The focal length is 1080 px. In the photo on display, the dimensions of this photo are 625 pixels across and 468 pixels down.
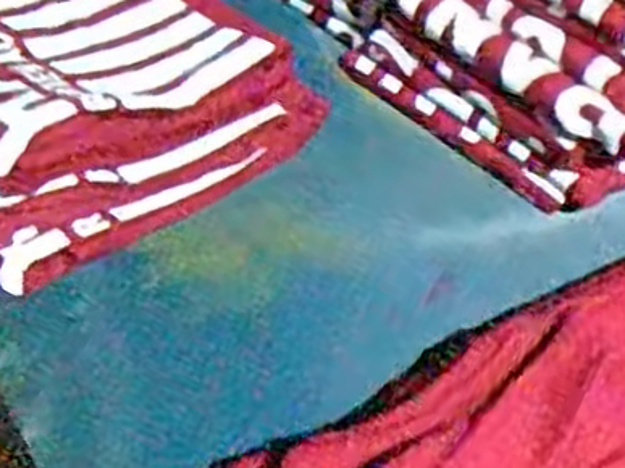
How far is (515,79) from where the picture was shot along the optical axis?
74.0cm

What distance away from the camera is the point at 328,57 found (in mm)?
864

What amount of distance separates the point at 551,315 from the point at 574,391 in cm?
5.4

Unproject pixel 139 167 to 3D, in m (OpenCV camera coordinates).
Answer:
(-0.111, -0.043, 0.685)

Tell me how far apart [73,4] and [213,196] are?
0.18 meters

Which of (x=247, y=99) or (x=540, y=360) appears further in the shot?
(x=247, y=99)

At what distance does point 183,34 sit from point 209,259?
162 mm

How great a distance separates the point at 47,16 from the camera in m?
0.75

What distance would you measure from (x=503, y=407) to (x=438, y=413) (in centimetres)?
3.4

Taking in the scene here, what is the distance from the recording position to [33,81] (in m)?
0.67

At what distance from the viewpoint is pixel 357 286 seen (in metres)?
0.72

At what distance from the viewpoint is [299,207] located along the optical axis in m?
0.73

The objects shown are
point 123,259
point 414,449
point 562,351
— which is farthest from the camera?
point 123,259

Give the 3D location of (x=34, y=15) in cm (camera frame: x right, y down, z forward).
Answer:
(-19.8, -15.6, 74.7)

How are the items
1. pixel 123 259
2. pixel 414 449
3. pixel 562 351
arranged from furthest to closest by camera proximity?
pixel 123 259 > pixel 562 351 > pixel 414 449

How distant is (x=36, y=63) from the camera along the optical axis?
2.302 feet

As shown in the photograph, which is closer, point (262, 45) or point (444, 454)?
point (444, 454)

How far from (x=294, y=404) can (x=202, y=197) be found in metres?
0.15

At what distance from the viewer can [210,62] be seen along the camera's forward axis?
707 millimetres

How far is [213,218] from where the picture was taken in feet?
2.35

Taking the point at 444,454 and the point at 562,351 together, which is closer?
the point at 444,454

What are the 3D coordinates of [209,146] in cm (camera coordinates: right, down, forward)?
(-6.9, -5.9, 71.1)

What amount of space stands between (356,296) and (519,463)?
8.17 inches
